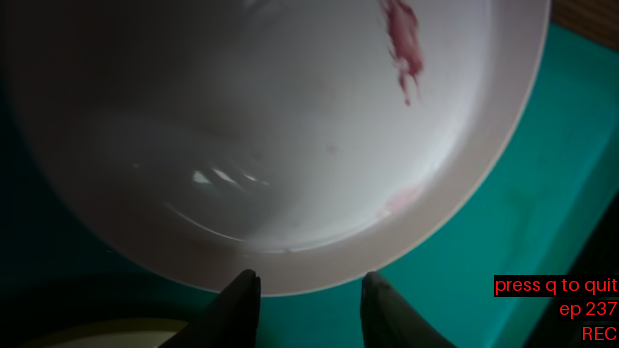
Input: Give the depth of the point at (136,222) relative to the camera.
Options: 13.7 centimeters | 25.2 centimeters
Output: 13.7 centimeters
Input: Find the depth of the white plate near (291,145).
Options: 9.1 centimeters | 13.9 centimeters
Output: 13.9 centimeters
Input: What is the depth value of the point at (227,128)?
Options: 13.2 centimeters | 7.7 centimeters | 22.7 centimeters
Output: 13.2 centimeters
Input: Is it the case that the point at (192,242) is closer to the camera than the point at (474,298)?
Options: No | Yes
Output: Yes
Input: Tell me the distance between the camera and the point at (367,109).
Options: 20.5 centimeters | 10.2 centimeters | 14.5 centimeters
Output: 14.5 centimeters
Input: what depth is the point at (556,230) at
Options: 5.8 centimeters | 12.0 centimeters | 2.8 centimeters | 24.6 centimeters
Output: 24.6 centimeters
